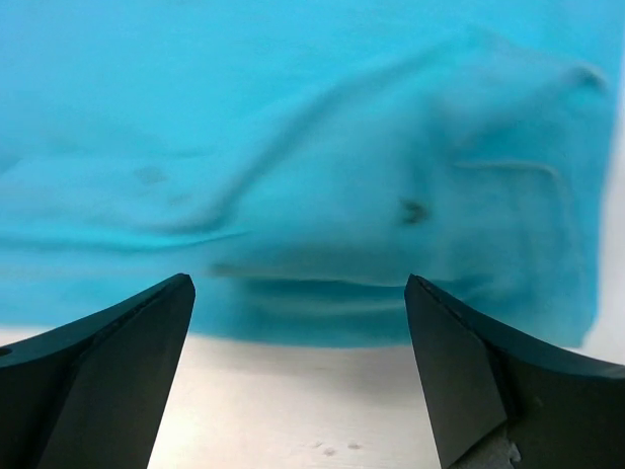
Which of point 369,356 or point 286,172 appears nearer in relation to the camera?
point 286,172

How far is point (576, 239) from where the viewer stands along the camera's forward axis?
0.155 m

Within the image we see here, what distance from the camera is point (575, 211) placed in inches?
5.98

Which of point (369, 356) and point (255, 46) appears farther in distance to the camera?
point (369, 356)

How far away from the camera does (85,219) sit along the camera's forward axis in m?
0.195

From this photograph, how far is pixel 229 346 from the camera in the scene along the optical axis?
0.678 feet

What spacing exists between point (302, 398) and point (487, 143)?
0.504ft

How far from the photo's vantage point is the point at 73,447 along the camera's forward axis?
76 millimetres

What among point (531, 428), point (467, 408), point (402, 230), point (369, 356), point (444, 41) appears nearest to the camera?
point (531, 428)

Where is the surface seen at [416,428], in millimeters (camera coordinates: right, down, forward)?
(54, 101, 202)

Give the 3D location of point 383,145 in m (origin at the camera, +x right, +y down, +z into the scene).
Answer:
(0.028, -0.035, 0.157)

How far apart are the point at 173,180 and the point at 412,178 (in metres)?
0.105

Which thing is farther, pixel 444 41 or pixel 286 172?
pixel 286 172

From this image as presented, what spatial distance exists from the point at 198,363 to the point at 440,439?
14.4cm

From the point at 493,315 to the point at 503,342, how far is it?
99mm

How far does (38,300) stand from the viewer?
0.721 feet

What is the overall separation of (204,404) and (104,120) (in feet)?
0.520

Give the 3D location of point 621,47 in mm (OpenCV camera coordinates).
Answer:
(104, -63, 132)

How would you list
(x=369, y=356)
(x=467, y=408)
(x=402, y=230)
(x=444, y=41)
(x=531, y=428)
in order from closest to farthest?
(x=531, y=428), (x=467, y=408), (x=444, y=41), (x=402, y=230), (x=369, y=356)

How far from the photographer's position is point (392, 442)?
0.208m

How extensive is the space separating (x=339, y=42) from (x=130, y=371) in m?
0.129

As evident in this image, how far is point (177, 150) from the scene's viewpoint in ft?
0.571

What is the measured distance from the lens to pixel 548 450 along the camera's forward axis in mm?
63
